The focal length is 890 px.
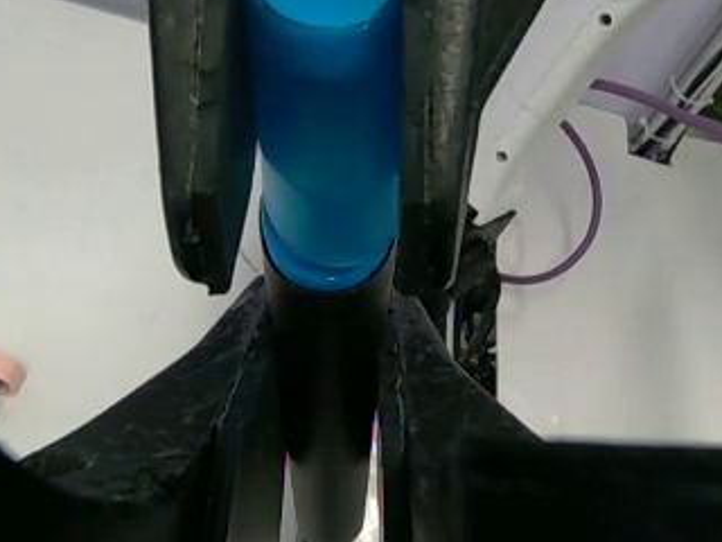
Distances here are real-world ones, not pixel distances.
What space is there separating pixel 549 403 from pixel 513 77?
28.1 cm

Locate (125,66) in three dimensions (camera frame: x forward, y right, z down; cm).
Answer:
(76.0, -20.5, -17.8)

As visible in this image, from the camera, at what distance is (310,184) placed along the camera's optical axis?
0.095m

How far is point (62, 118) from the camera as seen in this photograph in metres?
0.707

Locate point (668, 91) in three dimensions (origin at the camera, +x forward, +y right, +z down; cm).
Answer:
(85.1, 30.1, -17.5)

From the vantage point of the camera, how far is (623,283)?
778 mm

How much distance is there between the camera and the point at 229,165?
84 millimetres

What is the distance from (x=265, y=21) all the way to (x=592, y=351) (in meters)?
0.678

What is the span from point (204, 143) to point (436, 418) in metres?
0.035

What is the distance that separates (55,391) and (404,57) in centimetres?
54.2

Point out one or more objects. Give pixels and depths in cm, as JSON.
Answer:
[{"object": "blue cap", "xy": [321, 109], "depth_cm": 8.6}]

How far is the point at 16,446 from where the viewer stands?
1.794ft

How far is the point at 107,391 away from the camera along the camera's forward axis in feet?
1.916

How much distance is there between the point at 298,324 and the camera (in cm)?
11.6

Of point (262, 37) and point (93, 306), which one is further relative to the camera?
point (93, 306)

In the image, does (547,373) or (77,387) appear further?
(547,373)

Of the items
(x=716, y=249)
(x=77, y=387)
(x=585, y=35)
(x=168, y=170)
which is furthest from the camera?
(x=716, y=249)

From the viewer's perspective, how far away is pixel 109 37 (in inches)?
30.61
